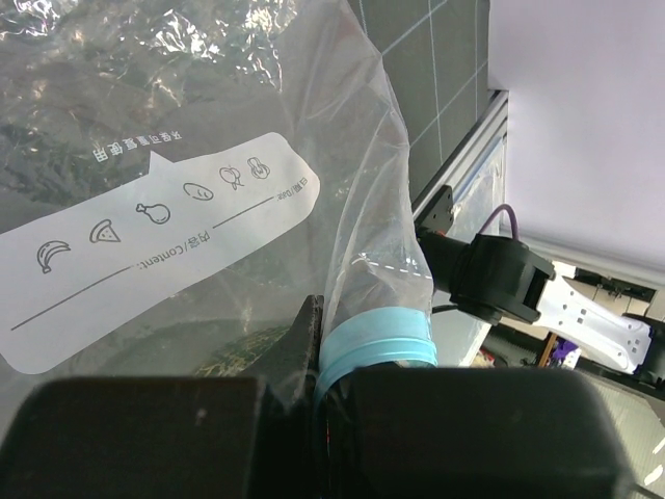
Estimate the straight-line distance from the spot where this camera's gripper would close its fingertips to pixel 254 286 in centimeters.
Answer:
15.5

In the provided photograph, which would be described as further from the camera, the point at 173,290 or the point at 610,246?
the point at 610,246

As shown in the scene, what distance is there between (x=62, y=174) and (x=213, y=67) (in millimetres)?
104

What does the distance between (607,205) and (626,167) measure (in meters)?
0.079

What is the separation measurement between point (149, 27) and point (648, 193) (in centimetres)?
68.2

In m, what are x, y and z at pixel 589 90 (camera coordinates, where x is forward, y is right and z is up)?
(0.543, 0.345, 0.216)

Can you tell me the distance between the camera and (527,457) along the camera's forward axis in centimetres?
3.0

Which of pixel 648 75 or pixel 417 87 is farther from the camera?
pixel 648 75

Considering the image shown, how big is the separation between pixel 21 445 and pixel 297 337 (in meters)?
0.072

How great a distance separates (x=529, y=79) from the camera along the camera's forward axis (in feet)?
1.897

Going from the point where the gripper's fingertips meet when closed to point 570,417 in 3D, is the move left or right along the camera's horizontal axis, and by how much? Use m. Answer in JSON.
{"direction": "right", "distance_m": 0.022}

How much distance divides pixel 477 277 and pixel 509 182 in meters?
0.394

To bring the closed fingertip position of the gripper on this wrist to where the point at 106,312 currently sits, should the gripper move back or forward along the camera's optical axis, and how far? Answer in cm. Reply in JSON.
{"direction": "forward", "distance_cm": 6.9}

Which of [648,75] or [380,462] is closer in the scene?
[380,462]

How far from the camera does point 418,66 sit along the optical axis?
0.397 m

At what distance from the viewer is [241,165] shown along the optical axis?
271mm

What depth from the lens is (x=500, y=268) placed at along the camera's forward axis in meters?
0.400

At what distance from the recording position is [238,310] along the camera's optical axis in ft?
0.949

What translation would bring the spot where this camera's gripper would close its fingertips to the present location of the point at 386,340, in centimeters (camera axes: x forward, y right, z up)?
(-5.7, 1.5, -0.2)

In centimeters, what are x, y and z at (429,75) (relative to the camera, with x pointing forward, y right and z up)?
(42.0, 10.0, 18.2)

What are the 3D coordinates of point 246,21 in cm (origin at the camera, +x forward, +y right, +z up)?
(24.3, -5.2, 13.8)

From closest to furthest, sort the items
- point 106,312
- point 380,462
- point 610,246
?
point 380,462 → point 106,312 → point 610,246

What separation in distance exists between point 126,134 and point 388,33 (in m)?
0.239

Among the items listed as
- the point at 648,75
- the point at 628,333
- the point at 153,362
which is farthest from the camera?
the point at 648,75

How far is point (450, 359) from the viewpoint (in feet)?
2.567

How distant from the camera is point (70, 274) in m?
0.199

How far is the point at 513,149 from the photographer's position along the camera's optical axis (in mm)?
679
